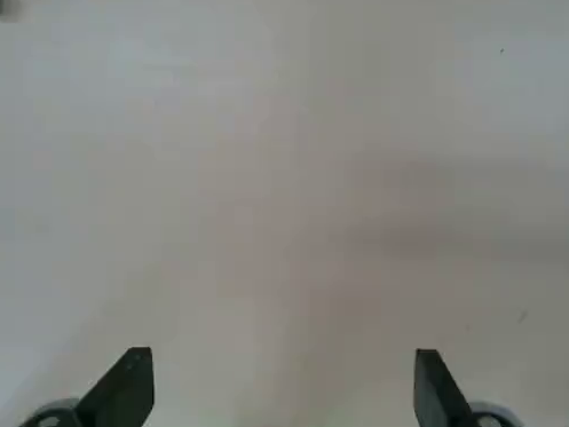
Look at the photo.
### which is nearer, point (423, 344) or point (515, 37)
point (515, 37)

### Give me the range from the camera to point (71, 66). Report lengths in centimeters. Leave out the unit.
60.4

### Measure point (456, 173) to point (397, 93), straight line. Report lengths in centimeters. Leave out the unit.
14.1

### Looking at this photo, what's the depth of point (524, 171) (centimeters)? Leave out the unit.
61.3

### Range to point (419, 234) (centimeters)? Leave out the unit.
64.0

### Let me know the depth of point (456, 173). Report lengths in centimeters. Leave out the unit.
61.7

